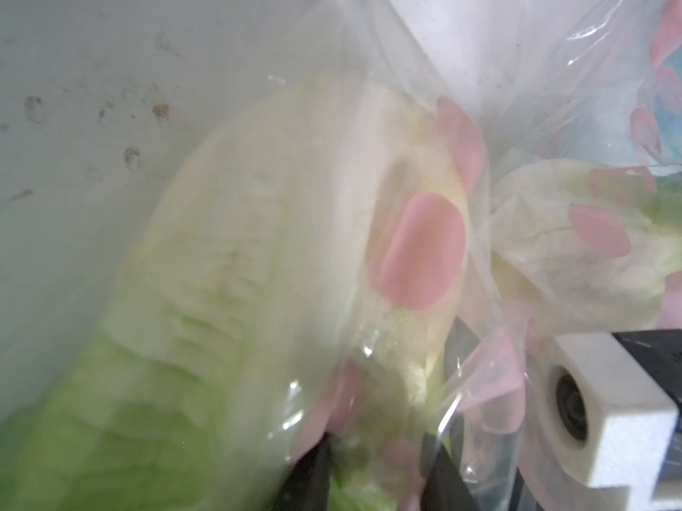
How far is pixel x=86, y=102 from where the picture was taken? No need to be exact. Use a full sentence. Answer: Along the camera's viewing axis, pixel x=86, y=102 is 4 inches out.
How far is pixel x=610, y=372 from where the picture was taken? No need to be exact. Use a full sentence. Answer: Along the camera's viewing axis, pixel x=610, y=372 is 4 inches out.
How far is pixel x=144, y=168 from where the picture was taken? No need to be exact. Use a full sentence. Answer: Along the camera's viewing axis, pixel x=144, y=168 is 4 inches out.
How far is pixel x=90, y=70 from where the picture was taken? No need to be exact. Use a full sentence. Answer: Along the camera's viewing axis, pixel x=90, y=70 is 4 inches out.
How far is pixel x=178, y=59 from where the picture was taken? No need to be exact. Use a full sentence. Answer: Along the camera's viewing axis, pixel x=178, y=59 is 4 inches out.
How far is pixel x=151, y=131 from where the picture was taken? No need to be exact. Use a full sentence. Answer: Along the camera's viewing axis, pixel x=151, y=131 is 4 inches out.
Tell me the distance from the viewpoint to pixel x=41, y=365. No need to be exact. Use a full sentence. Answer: Pixel x=41, y=365 lies at roughly 4 inches from the camera.
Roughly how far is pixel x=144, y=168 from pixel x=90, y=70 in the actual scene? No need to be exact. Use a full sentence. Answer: Between pixel x=144, y=168 and pixel x=90, y=70, the distance is 1 inch.
